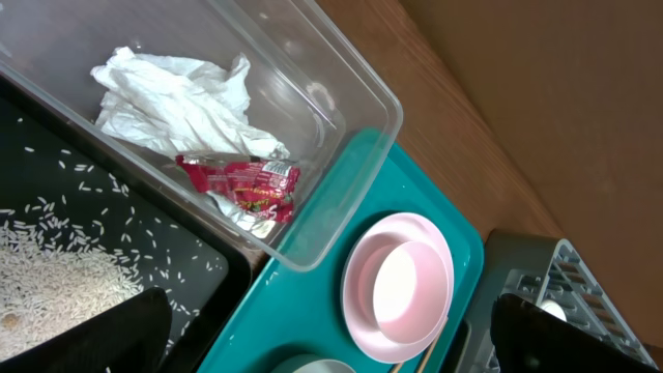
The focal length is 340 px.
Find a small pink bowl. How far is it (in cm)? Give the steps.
Pixel: (404, 294)
Edges: (397, 245), (410, 343)
Size in the image = sqrt((410 - 397)**2 + (343 - 245)**2) = 99 px
Real size ~ 12.2 cm
Depth = focal length * real size / size in the image = 340 * 12.2 / 99 = 41.9 cm
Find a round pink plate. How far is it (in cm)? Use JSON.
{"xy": [404, 227], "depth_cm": 43.6}
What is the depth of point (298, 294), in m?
0.37
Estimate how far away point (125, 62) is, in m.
0.26
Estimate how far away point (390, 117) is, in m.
0.32
